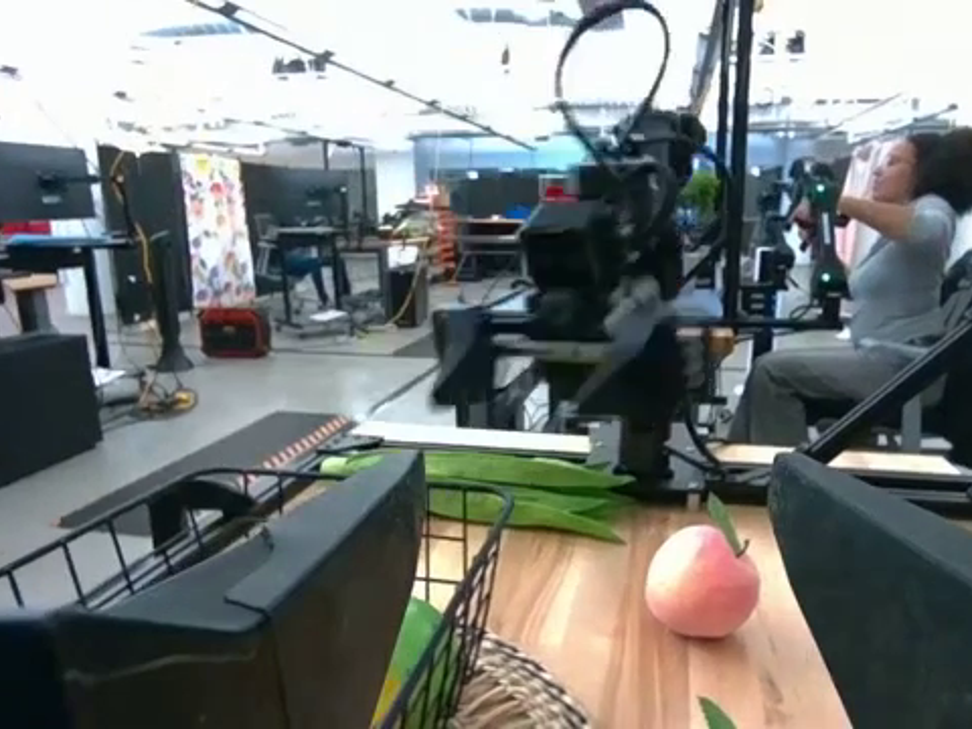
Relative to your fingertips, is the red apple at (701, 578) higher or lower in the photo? lower
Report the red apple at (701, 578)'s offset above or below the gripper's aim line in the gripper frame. down: 0.235 m
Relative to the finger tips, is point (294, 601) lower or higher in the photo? lower
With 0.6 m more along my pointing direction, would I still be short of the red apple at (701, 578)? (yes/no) no
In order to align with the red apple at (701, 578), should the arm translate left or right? right
